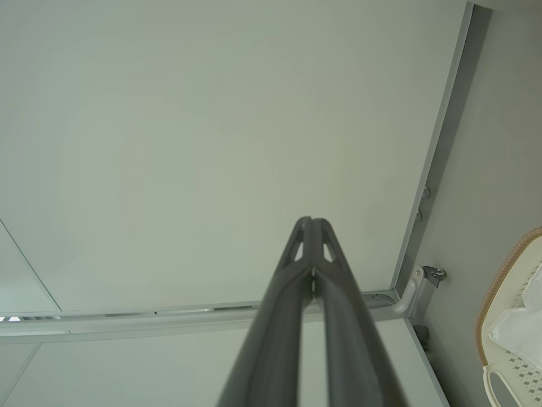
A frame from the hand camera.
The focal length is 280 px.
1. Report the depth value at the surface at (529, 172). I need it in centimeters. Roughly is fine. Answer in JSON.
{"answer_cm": 50}
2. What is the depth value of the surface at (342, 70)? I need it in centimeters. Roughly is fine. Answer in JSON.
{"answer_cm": 65}
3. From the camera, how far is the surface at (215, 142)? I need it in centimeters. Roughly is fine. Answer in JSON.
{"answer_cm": 74}
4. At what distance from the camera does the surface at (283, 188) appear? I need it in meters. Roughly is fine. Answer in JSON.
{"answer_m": 0.81}
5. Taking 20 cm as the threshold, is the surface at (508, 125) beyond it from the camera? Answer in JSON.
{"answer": true}
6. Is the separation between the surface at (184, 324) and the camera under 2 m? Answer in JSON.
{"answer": true}
